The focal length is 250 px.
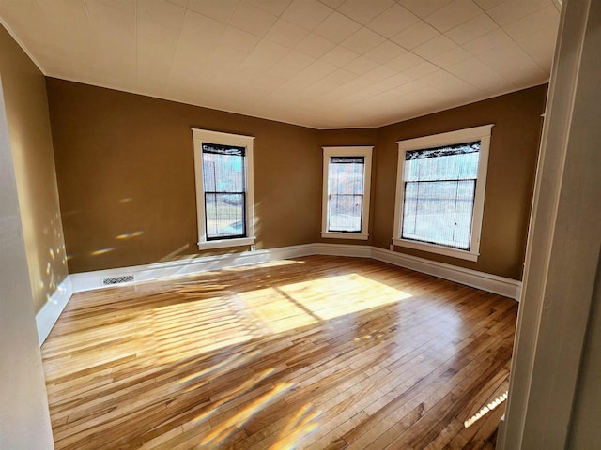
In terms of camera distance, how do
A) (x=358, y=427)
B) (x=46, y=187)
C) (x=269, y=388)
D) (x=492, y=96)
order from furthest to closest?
(x=492, y=96) > (x=46, y=187) > (x=269, y=388) > (x=358, y=427)

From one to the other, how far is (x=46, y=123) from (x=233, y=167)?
2.28 metres

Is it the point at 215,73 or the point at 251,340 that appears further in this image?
the point at 215,73

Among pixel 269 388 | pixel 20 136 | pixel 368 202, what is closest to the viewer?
pixel 269 388

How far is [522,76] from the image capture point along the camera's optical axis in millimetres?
2777

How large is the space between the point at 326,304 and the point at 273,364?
1175 mm

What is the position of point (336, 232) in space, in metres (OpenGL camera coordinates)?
(0.77, -0.17, -5.31)

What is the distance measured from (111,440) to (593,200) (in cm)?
225

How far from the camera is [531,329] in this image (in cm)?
78

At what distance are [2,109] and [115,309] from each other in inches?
112

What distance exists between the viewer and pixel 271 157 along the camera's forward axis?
15.3 feet

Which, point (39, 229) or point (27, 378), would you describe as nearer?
point (27, 378)

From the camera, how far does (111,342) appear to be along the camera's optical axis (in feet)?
7.21

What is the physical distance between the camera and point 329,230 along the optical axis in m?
5.38

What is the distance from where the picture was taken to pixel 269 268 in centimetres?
438

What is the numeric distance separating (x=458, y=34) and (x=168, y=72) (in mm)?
2921

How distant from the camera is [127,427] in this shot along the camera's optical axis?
142 cm

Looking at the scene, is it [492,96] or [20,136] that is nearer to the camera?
[20,136]

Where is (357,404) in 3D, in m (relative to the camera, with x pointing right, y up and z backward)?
(0.36, -1.14, -1.58)

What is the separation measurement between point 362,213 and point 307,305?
2765 mm

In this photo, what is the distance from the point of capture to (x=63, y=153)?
120 inches

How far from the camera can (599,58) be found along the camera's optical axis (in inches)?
23.7

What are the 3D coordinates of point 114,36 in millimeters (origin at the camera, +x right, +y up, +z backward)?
(-1629, 1654, -2184)
